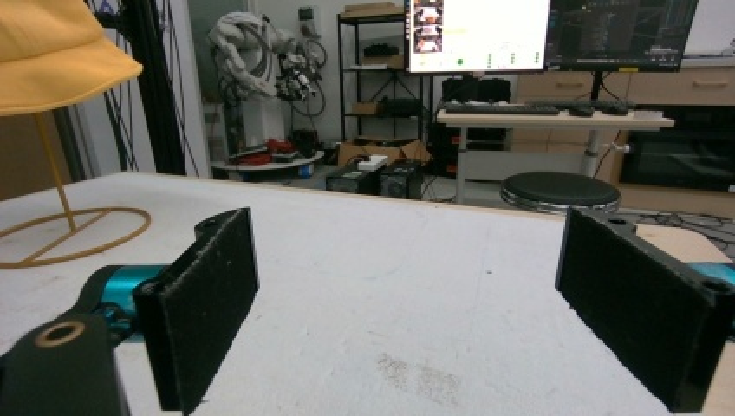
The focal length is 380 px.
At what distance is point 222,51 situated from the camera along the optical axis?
270.0 cm

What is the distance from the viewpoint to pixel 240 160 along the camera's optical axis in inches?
116.87

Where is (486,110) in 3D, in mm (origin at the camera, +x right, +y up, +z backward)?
(483, 396, -1528)

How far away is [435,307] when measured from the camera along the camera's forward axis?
0.29 meters

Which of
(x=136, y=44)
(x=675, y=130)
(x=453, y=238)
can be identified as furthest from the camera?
(x=675, y=130)

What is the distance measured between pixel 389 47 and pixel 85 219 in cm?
311.1

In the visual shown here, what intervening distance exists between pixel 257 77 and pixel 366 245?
9.479 ft

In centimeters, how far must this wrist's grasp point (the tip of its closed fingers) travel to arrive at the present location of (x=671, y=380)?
6.9

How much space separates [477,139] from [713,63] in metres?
1.31

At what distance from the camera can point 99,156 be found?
1775 millimetres

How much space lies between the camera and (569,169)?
1.78 meters

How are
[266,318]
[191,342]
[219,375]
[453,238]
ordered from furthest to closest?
1. [453,238]
2. [266,318]
3. [219,375]
4. [191,342]

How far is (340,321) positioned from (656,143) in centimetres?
251.7

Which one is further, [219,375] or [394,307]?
[394,307]

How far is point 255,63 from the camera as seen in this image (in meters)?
2.97

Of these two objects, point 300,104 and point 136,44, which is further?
point 300,104

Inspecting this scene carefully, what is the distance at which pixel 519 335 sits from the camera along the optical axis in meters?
0.26

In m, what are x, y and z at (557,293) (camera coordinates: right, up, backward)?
(0.152, -0.069, -0.301)

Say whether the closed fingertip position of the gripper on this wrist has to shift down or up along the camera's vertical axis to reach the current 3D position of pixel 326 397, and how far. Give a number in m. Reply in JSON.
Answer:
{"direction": "down", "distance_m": 0.100}

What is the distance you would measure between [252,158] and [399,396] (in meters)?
2.97

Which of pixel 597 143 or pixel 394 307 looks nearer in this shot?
pixel 394 307

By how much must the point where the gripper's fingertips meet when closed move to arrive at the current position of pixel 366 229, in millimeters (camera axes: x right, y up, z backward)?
(-10, -19, -321)

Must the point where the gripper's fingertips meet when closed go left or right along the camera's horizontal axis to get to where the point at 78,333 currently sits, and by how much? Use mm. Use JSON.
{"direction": "left", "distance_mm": 51}

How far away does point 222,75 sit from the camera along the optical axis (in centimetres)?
283.3

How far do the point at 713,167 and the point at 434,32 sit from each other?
1737 mm

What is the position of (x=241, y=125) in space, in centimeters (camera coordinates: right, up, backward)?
(-106.6, 69.5, -319.7)

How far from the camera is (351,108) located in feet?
11.69
